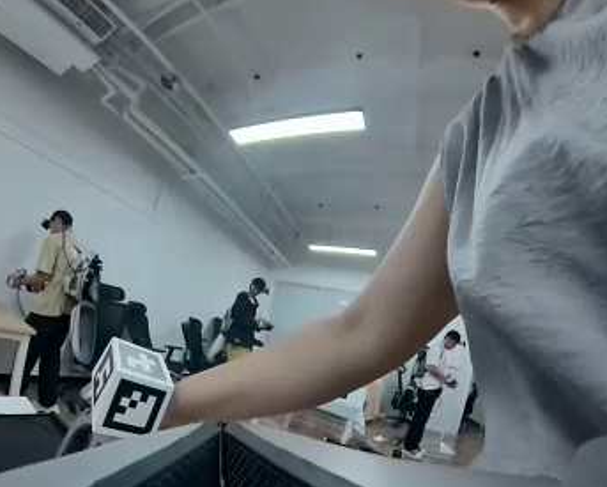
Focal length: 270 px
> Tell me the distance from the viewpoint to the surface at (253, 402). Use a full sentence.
From where the picture was taken, the surface at (253, 402) is about 23.5cm away.
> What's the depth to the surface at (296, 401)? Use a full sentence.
The surface at (296, 401) lies at roughly 24.5cm from the camera.
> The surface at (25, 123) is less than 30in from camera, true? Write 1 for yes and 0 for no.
0
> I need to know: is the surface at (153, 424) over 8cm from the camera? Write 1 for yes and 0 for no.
1
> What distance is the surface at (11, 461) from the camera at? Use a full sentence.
Seen from the camera, the surface at (11, 461) lies at a depth of 13.1cm.
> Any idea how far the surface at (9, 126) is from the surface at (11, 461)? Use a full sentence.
Taking depth into account, the surface at (9, 126) and the surface at (11, 461) are 264.3cm apart.
